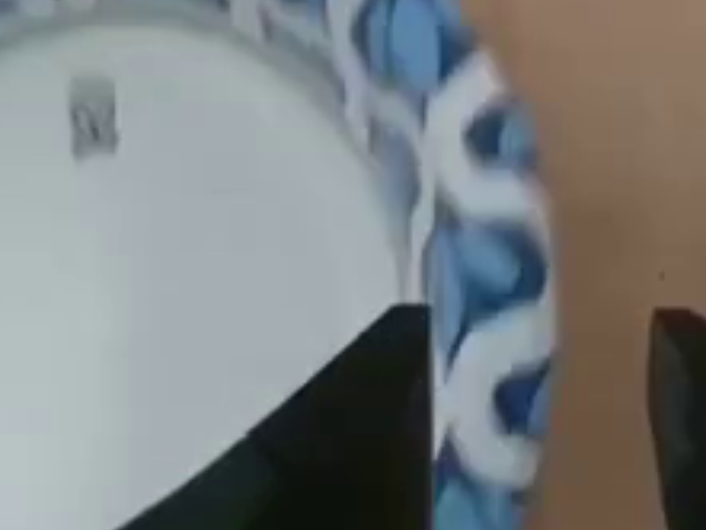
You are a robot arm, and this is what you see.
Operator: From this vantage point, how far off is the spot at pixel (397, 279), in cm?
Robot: 19.4 cm
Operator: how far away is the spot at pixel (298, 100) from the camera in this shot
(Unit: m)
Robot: 0.204 m
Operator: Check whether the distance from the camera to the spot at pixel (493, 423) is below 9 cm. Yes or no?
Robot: No
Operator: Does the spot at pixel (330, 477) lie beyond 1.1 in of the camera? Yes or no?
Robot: Yes
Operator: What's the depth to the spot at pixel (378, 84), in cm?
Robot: 16.1 cm
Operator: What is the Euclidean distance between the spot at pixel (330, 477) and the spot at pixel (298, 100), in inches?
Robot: 5.6 in
